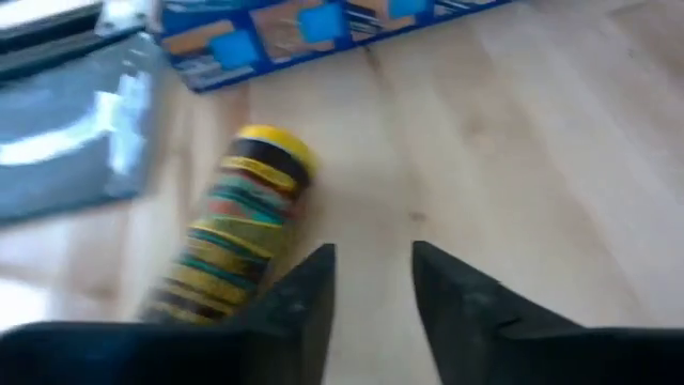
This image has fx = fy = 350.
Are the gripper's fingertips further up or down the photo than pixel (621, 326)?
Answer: Up.
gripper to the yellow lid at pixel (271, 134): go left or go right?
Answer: Left.
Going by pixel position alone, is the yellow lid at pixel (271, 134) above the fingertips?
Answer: Yes.
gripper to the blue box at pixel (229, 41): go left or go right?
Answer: Left.
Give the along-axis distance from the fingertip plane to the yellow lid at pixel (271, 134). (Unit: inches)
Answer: 3.2 inches.
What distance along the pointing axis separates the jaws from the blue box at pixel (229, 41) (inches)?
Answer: 6.8 inches.
